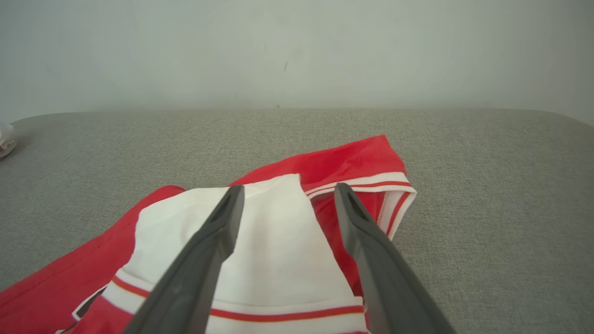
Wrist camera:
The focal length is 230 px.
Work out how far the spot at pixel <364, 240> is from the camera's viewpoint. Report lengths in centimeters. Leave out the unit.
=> 7.6
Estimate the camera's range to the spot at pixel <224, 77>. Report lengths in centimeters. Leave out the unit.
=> 45.0
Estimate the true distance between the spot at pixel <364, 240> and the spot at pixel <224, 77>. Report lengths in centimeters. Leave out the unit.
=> 45.6
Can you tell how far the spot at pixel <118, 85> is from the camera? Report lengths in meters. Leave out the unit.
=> 0.496
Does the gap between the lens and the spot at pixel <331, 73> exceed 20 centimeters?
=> Yes
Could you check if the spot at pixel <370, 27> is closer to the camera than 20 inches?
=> Yes
